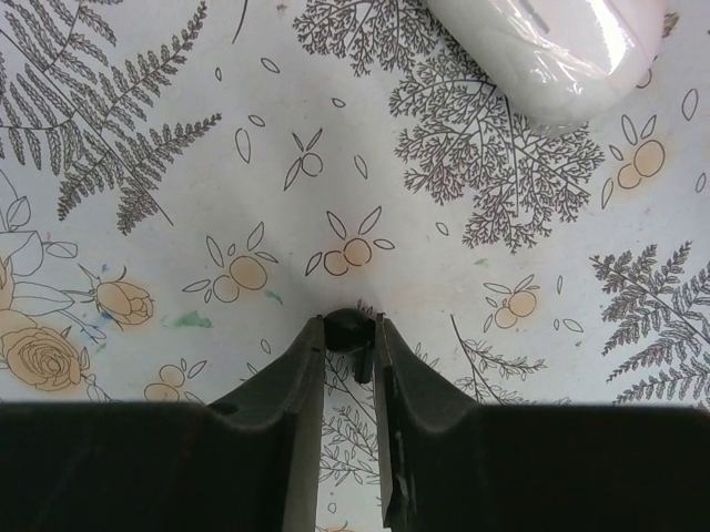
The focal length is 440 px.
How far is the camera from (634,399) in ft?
0.558

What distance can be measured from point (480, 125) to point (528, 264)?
0.049 m

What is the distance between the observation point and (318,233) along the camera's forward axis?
14.0 cm

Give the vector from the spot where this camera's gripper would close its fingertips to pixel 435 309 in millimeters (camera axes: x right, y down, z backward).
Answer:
(29, -6, -3)

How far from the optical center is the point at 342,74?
0.404ft

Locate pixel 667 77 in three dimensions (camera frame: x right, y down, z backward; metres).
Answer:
(0.091, -0.057, -0.126)

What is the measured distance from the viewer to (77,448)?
0.032 metres

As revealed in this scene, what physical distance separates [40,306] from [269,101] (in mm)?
105

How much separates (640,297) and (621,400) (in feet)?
0.148

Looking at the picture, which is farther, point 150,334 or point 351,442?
point 351,442

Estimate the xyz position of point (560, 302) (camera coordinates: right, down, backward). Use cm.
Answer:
(7.2, 1.1, -15.3)

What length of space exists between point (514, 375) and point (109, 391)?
15.1 cm

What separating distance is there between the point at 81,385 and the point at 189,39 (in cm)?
12.6

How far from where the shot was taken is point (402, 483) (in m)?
0.073

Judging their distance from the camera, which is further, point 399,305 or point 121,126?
point 399,305

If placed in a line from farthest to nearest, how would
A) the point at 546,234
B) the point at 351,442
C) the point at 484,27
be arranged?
the point at 351,442
the point at 546,234
the point at 484,27

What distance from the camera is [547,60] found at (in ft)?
0.337

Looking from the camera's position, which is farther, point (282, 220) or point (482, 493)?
point (282, 220)

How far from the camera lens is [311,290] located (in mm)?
148

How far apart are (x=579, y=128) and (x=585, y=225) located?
3.2 centimetres

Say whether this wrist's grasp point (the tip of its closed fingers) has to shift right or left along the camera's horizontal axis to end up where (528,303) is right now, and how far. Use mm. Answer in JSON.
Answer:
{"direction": "right", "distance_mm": 62}

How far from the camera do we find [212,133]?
5.03 inches

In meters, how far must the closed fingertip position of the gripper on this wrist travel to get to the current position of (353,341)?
0.005

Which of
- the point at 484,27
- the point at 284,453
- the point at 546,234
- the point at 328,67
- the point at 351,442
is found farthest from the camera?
the point at 351,442

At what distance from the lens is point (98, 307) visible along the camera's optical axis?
5.80 inches

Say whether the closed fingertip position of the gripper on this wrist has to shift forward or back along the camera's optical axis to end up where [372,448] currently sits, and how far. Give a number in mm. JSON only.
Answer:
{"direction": "forward", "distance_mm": 25}

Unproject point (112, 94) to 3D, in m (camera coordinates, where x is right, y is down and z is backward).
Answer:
(-0.069, -0.050, -0.123)
